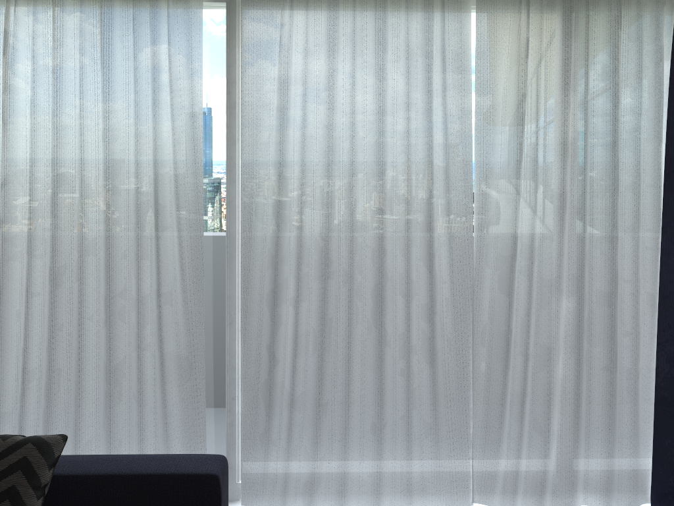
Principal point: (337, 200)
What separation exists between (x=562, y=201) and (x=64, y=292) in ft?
7.93

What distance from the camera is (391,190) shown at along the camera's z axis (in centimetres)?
281

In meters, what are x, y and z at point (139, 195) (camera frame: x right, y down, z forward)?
(-0.94, -0.03, 2.78)

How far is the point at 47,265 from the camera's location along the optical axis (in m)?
2.82

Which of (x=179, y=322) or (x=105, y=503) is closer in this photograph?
(x=105, y=503)

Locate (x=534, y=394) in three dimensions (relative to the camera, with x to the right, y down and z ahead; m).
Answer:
(0.97, 0.95, 2.85)

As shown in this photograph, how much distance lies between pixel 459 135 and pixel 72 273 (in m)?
1.98

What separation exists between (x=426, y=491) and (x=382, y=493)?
221 millimetres

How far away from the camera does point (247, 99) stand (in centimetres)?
275

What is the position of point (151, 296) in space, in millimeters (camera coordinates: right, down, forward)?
(-903, 466, 2833)

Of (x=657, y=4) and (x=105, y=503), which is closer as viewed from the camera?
(x=105, y=503)

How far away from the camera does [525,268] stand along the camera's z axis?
2.81m

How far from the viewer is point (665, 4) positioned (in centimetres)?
277

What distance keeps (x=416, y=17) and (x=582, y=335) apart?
1.72 metres

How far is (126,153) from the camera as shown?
282 cm

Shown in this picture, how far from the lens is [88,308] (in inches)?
110

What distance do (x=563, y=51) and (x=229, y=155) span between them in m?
1.68

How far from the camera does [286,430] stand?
9.12 ft

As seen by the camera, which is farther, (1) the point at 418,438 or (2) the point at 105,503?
(1) the point at 418,438

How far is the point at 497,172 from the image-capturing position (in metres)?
2.83

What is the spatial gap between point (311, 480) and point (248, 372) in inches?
23.4
